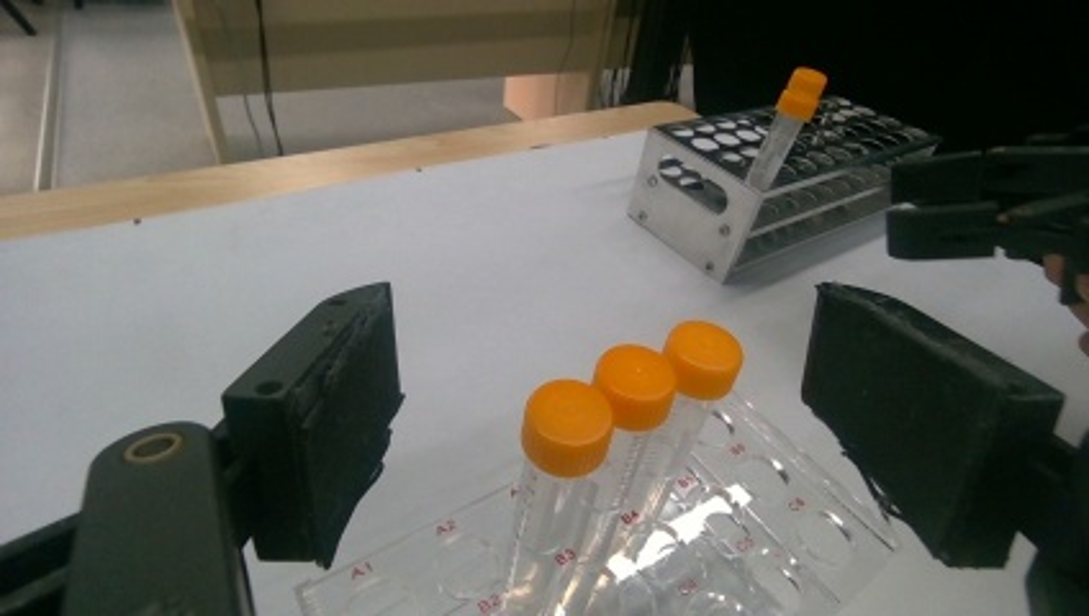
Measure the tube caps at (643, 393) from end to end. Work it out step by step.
Physical span ≈ 2.1 cm
Endpoints: (617, 347), (659, 421)
Apparent span = sqrt((659 - 617)^2 + (421 - 347)^2) = 85 px
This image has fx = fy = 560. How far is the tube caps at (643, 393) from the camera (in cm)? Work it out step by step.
Distance from the camera = focal length * physical span / apparent span = 560 * 2.1 / 85 = 13.8 cm
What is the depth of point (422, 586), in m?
0.144
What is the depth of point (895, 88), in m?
1.037
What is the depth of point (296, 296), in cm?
32.5
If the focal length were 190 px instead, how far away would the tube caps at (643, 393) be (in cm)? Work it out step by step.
Distance from the camera = focal length * physical span / apparent span = 190 * 2.1 / 85 = 4.7 cm
